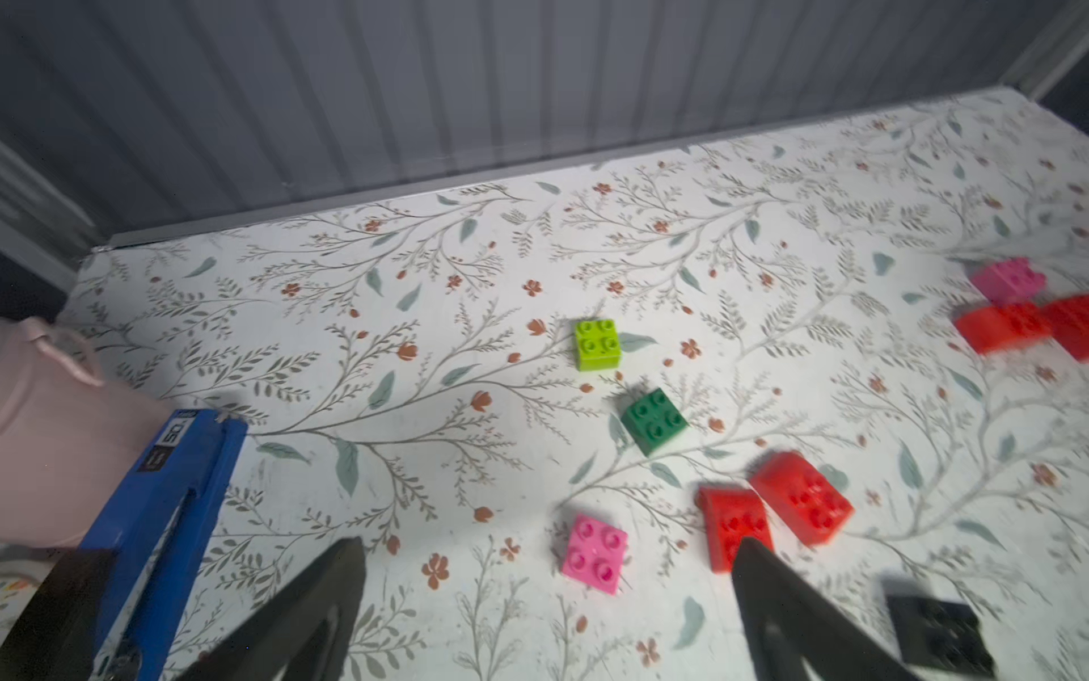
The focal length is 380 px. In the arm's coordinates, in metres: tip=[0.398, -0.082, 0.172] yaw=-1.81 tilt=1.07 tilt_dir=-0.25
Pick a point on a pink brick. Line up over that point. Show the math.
Pink brick: at (595, 547)
Where the gripper would land: (539, 590)
Offset right in the picture: about 0.032 m
Offset up in the picture: about 0.019 m
Picture right, in the arm's axes = (cos(yaw), sin(yaw)) = (cos(-1.81), sin(-1.81)) = (-0.237, -0.972)
Picture up, in the arm's axes = (-sin(yaw), cos(yaw)) = (0.972, -0.237)
Move = offset right * picture right + offset up * picture up = 0.032 * (-0.237, -0.972) + 0.019 * (0.972, -0.237) = (0.011, -0.036) m
New position = tip + move = (0.398, -0.082) + (0.011, -0.036) = (0.409, -0.118) m
Length of the move = sqrt(0.011^2 + (-0.036)^2) = 0.038 m
Lined up already (within 0.02 m)? 0.038 >= 0.02, so no
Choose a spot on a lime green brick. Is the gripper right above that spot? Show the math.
Lime green brick: at (595, 334)
Where the gripper would land: (539, 590)
Offset right in the picture: about 0.042 m
Offset up in the picture: about 0.156 m
Picture right, in the arm's axes = (cos(yaw), sin(yaw)) = (cos(-1.81), sin(-1.81)) = (-0.237, -0.972)
Picture up, in the arm's axes = (-sin(yaw), cos(yaw)) = (0.972, -0.237)
Move = offset right * picture right + offset up * picture up = 0.042 * (-0.237, -0.972) + 0.156 * (0.972, -0.237) = (0.142, -0.078) m
New position = tip + move = (0.398, -0.082) + (0.142, -0.078) = (0.540, -0.160) m
Length of the move = sqrt(0.142^2 + (-0.078)^2) = 0.162 m
Lined up (within 0.02 m)? 0.162 >= 0.02, so no
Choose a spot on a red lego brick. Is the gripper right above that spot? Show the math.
Red lego brick: at (792, 486)
Where the gripper would land: (539, 590)
Offset right in the picture: about 0.160 m
Offset up in the picture: about 0.051 m
Picture right, in the arm's axes = (cos(yaw), sin(yaw)) = (cos(-1.81), sin(-1.81)) = (-0.237, -0.972)
Picture up, in the arm's axes = (-sin(yaw), cos(yaw)) = (0.972, -0.237)
Move = offset right * picture right + offset up * picture up = 0.160 * (-0.237, -0.972) + 0.051 * (0.972, -0.237) = (0.012, -0.168) m
New position = tip + move = (0.398, -0.082) + (0.012, -0.168) = (0.410, -0.250) m
Length of the move = sqrt(0.012^2 + (-0.168)^2) = 0.168 m
Lined up (within 0.02 m)? 0.168 >= 0.02, so no
